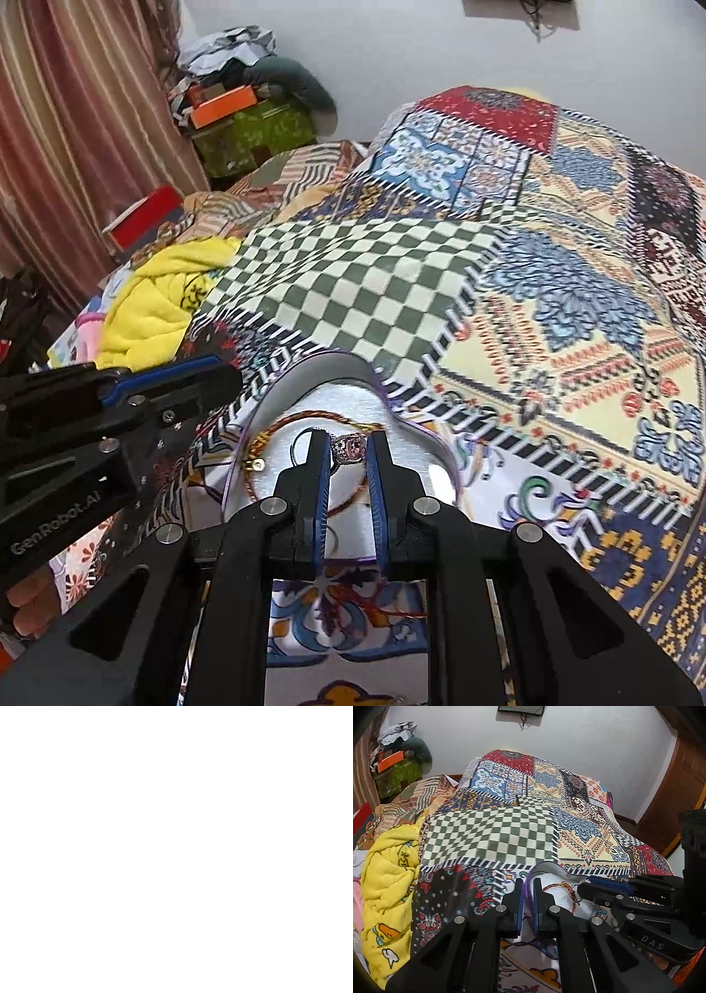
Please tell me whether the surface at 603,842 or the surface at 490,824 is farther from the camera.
The surface at 603,842
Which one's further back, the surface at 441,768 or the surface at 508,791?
The surface at 441,768
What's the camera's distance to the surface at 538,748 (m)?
Approximately 1.044 m
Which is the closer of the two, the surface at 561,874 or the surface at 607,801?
The surface at 561,874
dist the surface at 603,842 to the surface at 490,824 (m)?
Approximately 0.221 m
